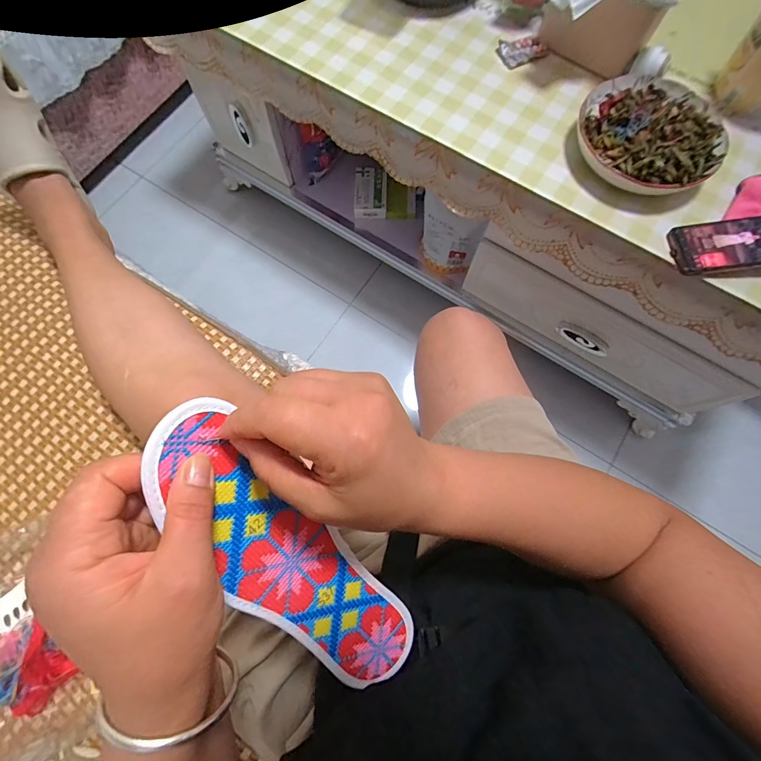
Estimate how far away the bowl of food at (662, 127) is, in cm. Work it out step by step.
Opposite edges: (577, 135), (728, 135)
Real size ≈ 22.7 cm
Size in pixels = 728 - 577 = 151 px
Focal length ≈ 370 px
Depth = focal length * real size / size in pixels = 370 * 22.7 / 151 = 55.6 cm
